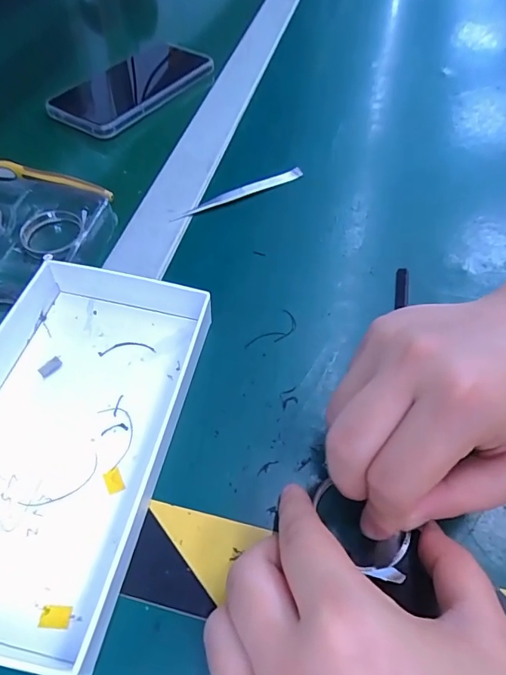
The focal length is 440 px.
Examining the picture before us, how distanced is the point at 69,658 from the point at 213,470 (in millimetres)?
89

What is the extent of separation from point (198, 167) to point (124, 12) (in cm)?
87.0

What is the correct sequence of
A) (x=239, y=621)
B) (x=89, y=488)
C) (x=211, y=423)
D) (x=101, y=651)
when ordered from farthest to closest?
(x=211, y=423) → (x=89, y=488) → (x=101, y=651) → (x=239, y=621)

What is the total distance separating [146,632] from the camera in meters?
0.18

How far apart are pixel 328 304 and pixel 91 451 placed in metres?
0.16

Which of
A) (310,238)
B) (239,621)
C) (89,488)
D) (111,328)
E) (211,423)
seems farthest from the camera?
(310,238)

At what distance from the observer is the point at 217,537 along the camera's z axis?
0.20 meters

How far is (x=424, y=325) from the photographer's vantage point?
18.0 centimetres

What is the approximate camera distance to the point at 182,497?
0.21m

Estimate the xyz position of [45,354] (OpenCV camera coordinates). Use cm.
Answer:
(-11.4, 0.9, 24.3)

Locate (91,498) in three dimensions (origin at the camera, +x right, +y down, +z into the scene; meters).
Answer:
(-0.074, 0.074, 0.203)

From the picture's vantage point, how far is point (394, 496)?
158 mm

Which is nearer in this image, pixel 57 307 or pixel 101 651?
pixel 101 651

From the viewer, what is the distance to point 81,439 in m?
0.22

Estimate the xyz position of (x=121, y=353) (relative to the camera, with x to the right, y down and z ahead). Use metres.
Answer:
(-0.073, 0.009, 0.247)

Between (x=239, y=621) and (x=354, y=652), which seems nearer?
(x=354, y=652)

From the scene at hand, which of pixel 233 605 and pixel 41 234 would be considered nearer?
pixel 233 605

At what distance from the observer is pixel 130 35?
97.1 cm

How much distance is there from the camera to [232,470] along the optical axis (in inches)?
8.44

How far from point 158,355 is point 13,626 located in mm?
133

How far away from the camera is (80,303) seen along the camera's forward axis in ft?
0.87

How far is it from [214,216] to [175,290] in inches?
3.72
